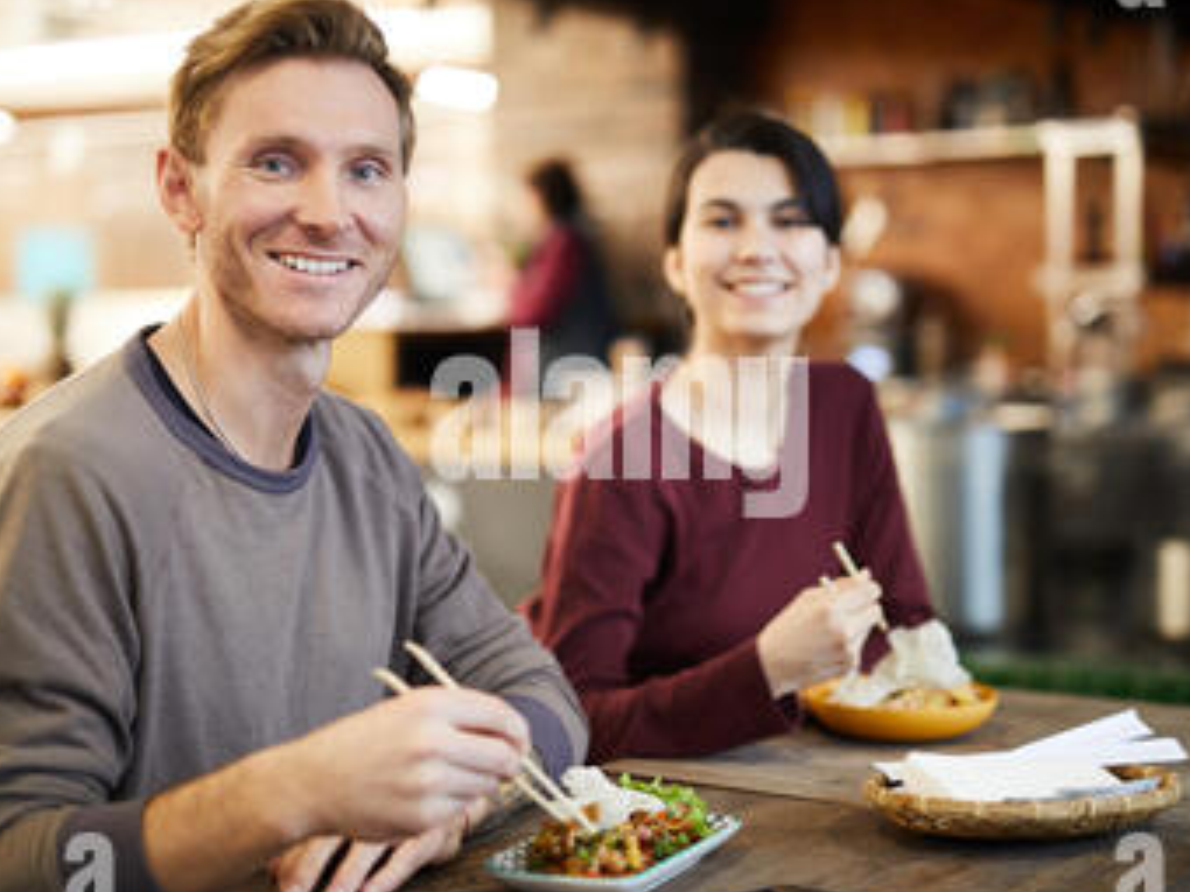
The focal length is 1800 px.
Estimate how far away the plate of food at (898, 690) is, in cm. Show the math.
Endpoints: (817, 726), (950, 633)
Actual size ≈ 18.1 cm
Apparent size = sqrt((950 - 817)^2 + (726 - 633)^2) = 162 px
Depth = focal length * actual size / apparent size = 1800 * 18.1 / 162 = 201.1 cm
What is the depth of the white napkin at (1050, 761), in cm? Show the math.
Endpoints: (901, 792), (1174, 737)
Actual size ≈ 25.0 cm
Apparent size = sqrt((1174 - 901)^2 + (792 - 737)^2) = 278 px
Depth = focal length * actual size / apparent size = 1800 * 25.0 / 278 = 161.9 cm
